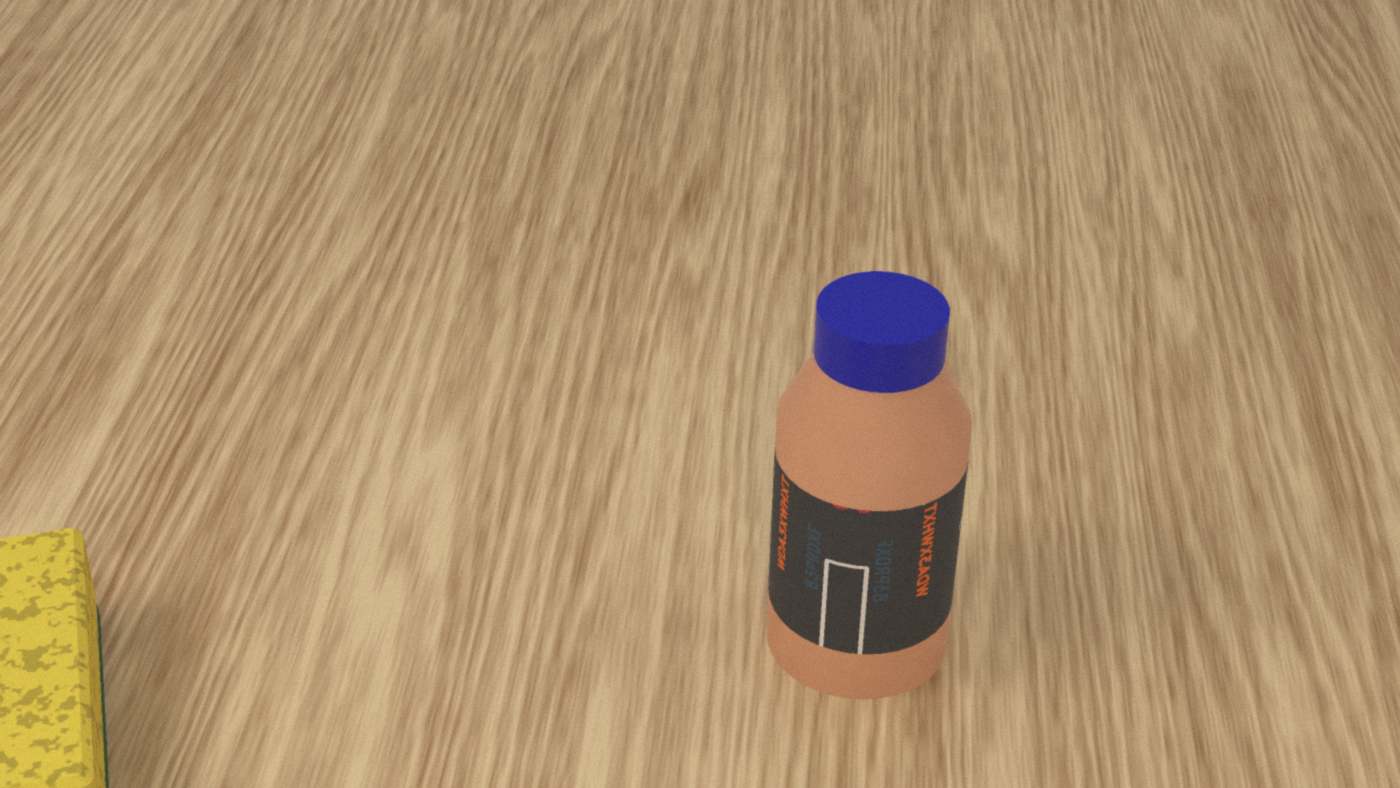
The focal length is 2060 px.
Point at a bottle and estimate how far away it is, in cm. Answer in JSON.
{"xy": [868, 492], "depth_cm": 46.4}
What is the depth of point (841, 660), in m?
0.495
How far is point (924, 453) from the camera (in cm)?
46.3
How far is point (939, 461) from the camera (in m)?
0.465
